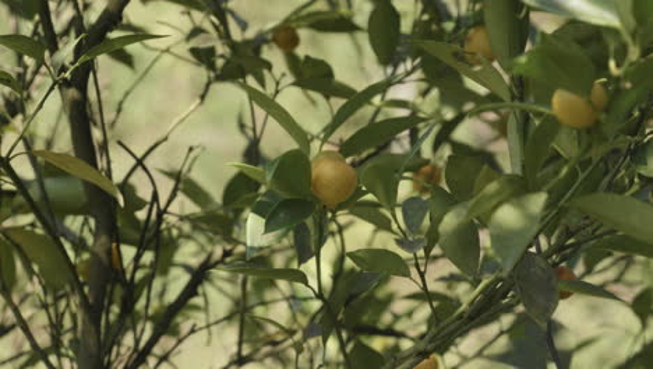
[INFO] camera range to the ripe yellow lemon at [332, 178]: 103.5 cm
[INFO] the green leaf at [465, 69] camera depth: 101.8 cm
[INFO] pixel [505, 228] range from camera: 90.0 cm
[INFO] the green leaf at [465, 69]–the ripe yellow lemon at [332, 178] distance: 11.5 cm
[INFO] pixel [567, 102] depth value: 88.3 cm
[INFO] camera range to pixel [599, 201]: 92.9 cm
